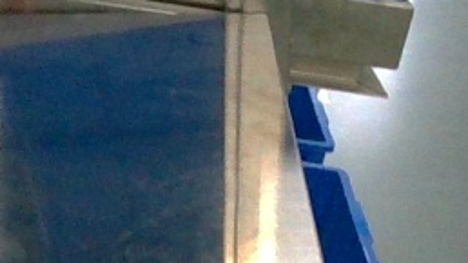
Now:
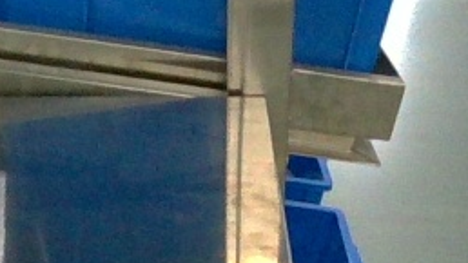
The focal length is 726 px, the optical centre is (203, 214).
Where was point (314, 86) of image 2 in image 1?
[318, 8]
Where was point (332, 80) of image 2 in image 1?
[337, 2]
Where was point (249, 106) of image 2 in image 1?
[249, 21]
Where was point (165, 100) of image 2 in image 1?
[161, 18]
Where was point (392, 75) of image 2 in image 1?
out of view
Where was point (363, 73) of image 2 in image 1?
out of view
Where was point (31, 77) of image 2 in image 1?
out of view
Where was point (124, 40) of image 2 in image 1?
out of view
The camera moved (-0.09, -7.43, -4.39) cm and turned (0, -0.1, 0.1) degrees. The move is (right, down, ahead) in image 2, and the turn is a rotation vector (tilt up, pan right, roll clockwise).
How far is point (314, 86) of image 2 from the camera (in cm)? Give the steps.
Match in image 1: (318, 8)
Lens distortion: small
Without the rotation = (318, 8) rotated by (0, 0.1, -0.1) degrees = (319, 8)
Disparity in y = 8 − 86 = -78 px
Pixels from centre = 8 − 214 = -206 px
Depth = (focal length × move down − pixels from centre × move ahead) / disparity = (726 × (-7.43) − (-206) × (-4.39)) / (-78) = (-5394.18 − 904.34) / (-78) = -6298.52 / (-78) = 80.8 cm
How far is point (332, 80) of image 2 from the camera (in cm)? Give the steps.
Match in image 1: (337, 2)
Lens distortion: small
Without the rotation = (337, 2) rotated by (0, 0.1, -0.1) degrees = (338, 2)
Disparity in y = 2 − 80 = -78 px
Pixels from centre = 2 − 214 = -212 px
Depth = (focal length × move down − pixels from centre × move ahead) / disparity = (726 × (-7.43) − (-212) × (-4.39)) / (-78) = (-5394.18 − 930.68) / (-78) = -6324.86 / (-78) = 81.1 cm
